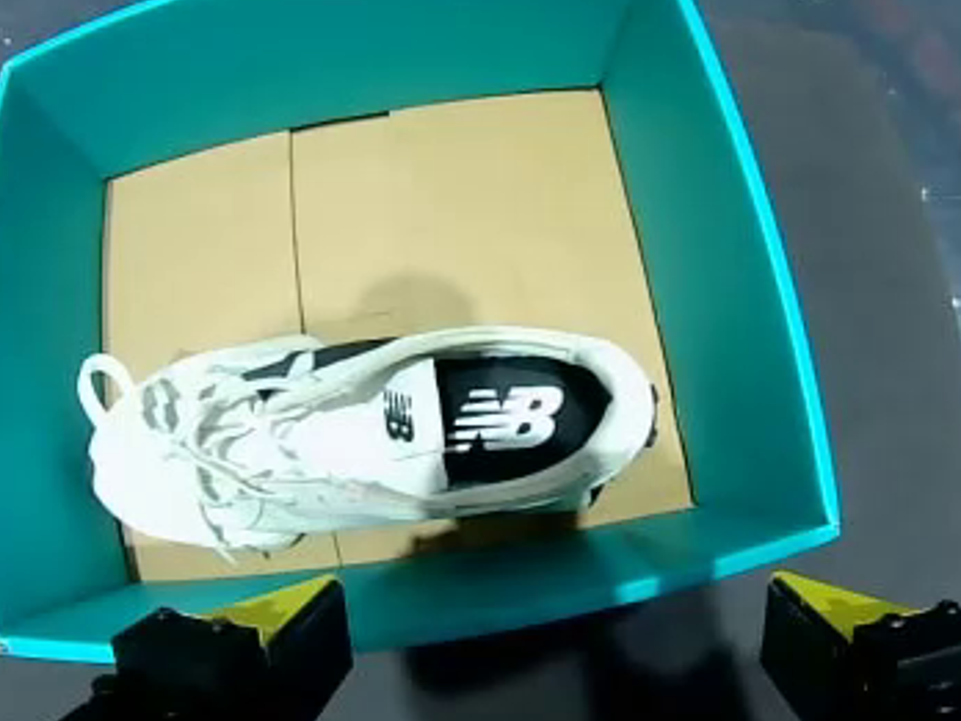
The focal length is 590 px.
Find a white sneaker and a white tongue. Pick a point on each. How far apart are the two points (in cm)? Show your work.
White sneaker: at (258, 446), depth ≈ 22.9 cm
White tongue: at (387, 437), depth ≈ 22.1 cm
Difference across the image ≈ 6.3 cm
Depth difference = 22.9 - 22.1 = 0.8 cm
Distance = sqrt(difference across the image^2 + depth difference^2) = sqrt(6.3^2 + 0.8^2) = 6.4 cm
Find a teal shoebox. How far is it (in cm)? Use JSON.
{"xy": [363, 31], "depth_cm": 26.6}
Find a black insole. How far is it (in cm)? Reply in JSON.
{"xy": [517, 415], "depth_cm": 28.0}
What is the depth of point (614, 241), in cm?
35.7
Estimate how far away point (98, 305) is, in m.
0.291
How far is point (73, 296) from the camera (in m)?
0.260
